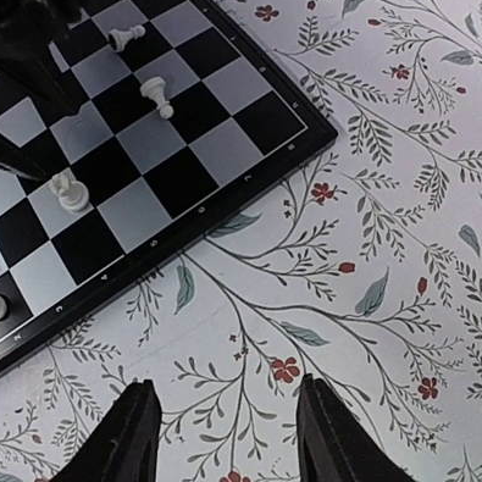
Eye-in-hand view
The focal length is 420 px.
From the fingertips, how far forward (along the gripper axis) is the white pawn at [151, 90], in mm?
Around 176 mm
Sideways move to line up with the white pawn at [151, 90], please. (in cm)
Left: 4.1 cm
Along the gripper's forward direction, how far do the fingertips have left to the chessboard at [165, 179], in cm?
Around 15.0 cm
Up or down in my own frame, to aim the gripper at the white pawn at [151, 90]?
Up
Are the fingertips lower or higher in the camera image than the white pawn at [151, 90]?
Lower
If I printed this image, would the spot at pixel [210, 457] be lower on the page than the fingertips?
Yes
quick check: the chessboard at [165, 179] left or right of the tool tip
Left
